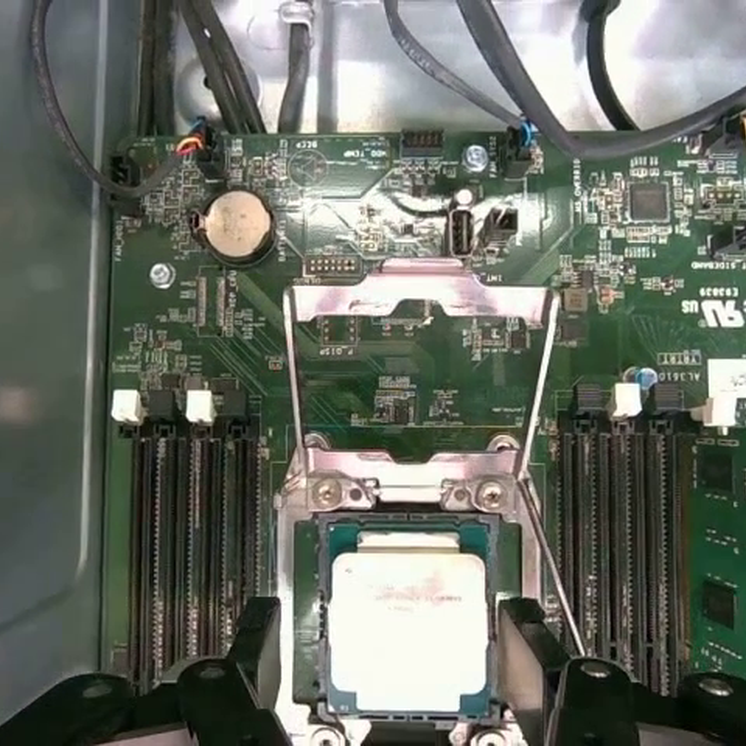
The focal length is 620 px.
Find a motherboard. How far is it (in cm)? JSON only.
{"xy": [687, 449], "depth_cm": 16.9}
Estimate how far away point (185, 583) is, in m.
0.179
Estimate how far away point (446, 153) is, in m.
0.187
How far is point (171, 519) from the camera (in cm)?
17.9
